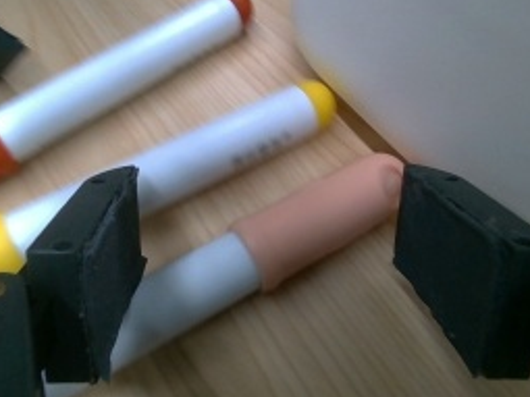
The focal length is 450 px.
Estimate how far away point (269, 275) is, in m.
0.10
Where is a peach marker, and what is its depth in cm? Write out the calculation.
Position in the image: (314, 221)
Endpoints: (235, 224), (269, 289)
Size in the image = √((269 − 235)² + (289 − 224)²) = 73 px
True size ≈ 1.7 cm
Distance from the camera = focal length × true size ÷ size in the image = 450 × 1.7 ÷ 73 = 10.5 cm
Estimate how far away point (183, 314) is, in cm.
9.5
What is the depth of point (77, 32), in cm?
15.7
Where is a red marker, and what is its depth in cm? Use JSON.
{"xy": [102, 82], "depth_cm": 12.6}
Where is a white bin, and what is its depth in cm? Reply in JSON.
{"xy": [497, 40], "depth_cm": 7.7}
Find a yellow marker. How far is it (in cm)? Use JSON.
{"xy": [227, 159], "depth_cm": 11.3}
